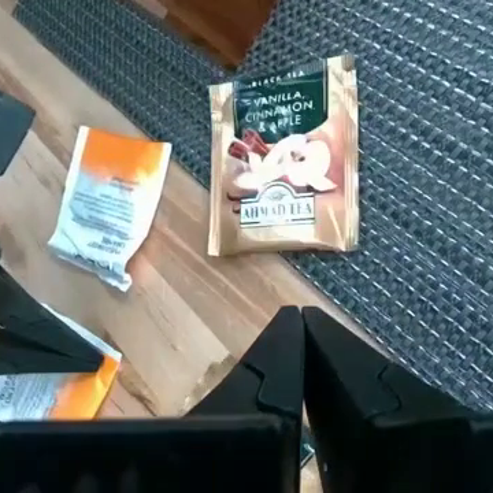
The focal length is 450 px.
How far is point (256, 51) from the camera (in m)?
0.20
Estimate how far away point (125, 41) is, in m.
0.24
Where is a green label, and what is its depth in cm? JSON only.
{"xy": [281, 97], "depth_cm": 18.5}
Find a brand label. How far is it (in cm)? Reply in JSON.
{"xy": [278, 207], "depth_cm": 17.9}
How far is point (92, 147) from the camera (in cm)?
23.6
